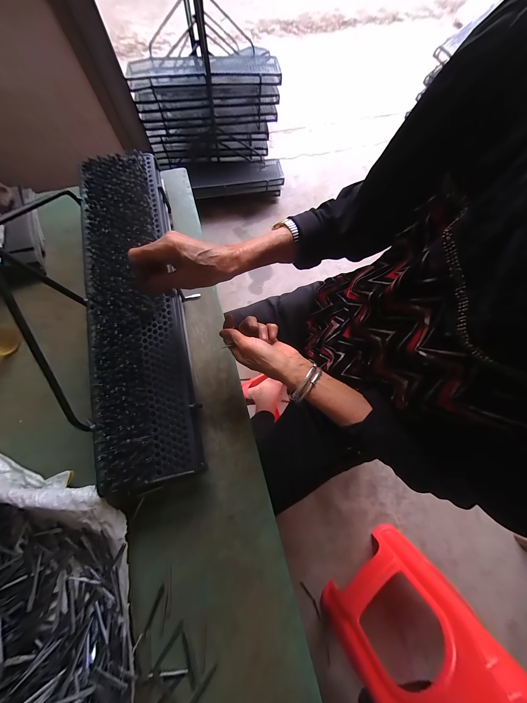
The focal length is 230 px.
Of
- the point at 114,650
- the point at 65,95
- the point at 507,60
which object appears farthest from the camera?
the point at 65,95

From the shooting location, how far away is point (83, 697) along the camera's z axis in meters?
0.28

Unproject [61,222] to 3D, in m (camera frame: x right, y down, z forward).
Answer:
(-0.431, -0.275, 0.482)

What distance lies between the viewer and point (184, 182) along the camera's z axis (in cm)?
52.6

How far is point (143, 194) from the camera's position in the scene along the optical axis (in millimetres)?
416

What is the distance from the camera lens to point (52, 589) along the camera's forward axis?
34.2cm

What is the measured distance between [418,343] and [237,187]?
128.0cm

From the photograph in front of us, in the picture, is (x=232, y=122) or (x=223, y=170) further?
(x=223, y=170)

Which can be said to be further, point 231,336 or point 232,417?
point 232,417

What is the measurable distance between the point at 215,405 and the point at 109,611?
1.050ft

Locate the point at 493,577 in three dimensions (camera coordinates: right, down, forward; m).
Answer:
(0.883, 0.866, 0.866)

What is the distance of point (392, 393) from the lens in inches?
11.10

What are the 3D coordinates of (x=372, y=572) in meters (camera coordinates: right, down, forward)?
(0.365, 0.742, 0.759)

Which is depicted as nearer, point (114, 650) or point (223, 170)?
point (114, 650)

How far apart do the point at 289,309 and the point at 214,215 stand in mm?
1011

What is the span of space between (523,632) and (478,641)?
696mm

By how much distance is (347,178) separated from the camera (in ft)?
4.83

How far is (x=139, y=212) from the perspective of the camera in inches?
15.71

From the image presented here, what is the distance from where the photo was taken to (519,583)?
871 mm

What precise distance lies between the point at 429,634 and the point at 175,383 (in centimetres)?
128.0

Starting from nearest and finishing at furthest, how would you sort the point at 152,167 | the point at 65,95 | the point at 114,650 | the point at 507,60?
the point at 507,60 < the point at 114,650 < the point at 152,167 < the point at 65,95

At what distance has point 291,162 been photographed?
1.35 metres

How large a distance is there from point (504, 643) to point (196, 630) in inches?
50.00
